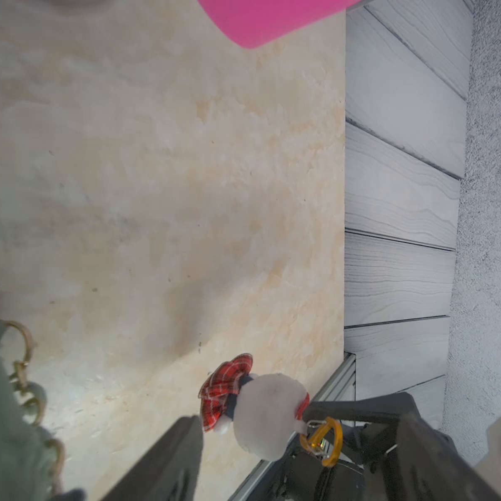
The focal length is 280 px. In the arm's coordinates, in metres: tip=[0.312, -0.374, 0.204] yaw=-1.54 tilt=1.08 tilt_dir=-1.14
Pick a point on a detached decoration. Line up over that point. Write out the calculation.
Detached decoration: at (264, 416)
Where the gripper would land: (56, 328)
Offset right in the image ~ 0.067 m
Offset up in the image ~ -0.057 m
Image right, in the arm's axes = (cos(yaw), sin(yaw)) = (cos(-1.54), sin(-1.54)) = (0.031, -1.000)
Image up, in the arm's axes = (-sin(yaw), cos(yaw)) = (1.000, 0.031)
Move = offset right * image right + offset up * image up = 0.067 * (0.031, -1.000) + (-0.057) * (1.000, 0.031) = (-0.055, -0.069) m
Target = tip + move = (0.312, -0.374) + (-0.055, -0.069) = (0.257, -0.443) m
Distance to move = sqrt((-0.055)**2 + (-0.069)**2) = 0.088 m
Lined up before the move (within 0.02 m)? 0.088 >= 0.02, so no
